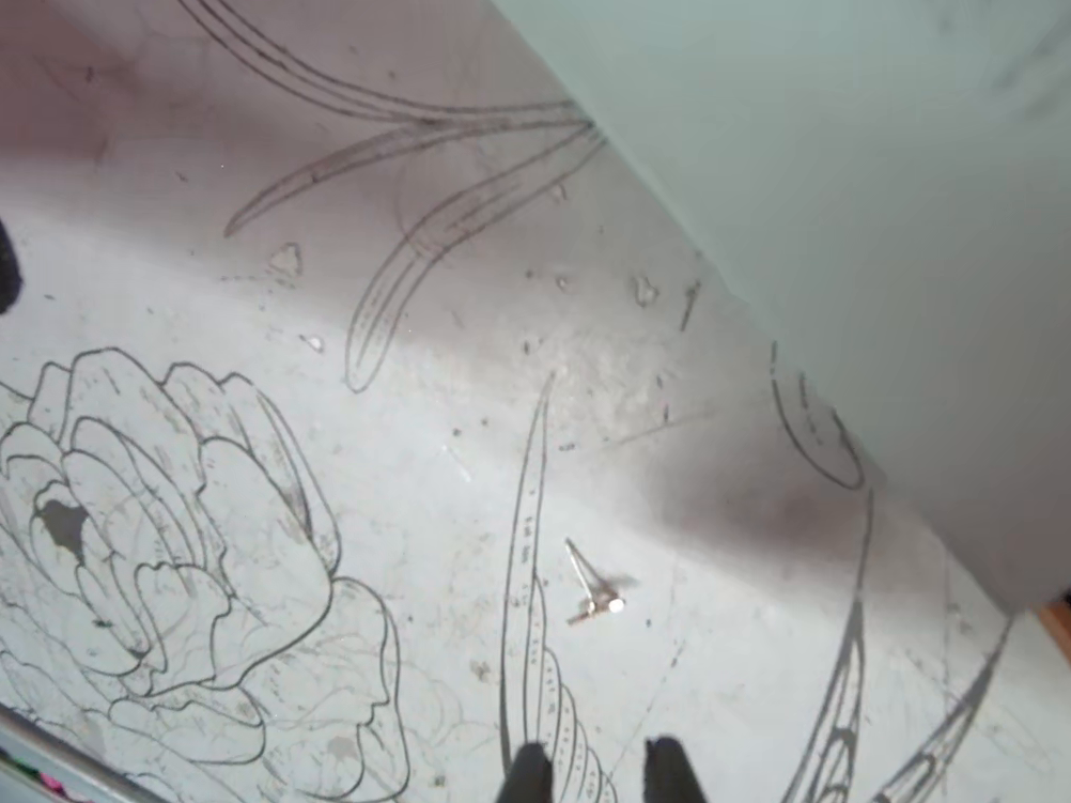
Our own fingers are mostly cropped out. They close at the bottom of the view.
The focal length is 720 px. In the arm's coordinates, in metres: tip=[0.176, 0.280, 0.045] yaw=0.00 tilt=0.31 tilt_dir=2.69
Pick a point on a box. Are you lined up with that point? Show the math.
Box: pixel (1031, 136)
Where the gripper would land: (659, 604)
Error right in the picture: about 0.037 m
Error up in the picture: about 0.077 m
Picture right, in the arm's axes = (cos(yaw), sin(yaw)) = (cos(0.00), sin(0.00)) = (1.000, 0.000)
Picture up, in the arm's axes = (-sin(yaw), cos(yaw)) = (0.000, 1.000)
Move = error right * picture right + error up * picture up = 0.037 * (1.000, 0.000) + 0.077 * (0.000, 1.000) = (0.037, 0.077) m
Target = tip + move = (0.176, 0.280) + (0.037, 0.077) = (0.213, 0.357) m
Length of the move = sqrt(0.037^2 + 0.077^2) = 0.085 m
Lined up (within 0.02 m)? 0.085 >= 0.02, so no
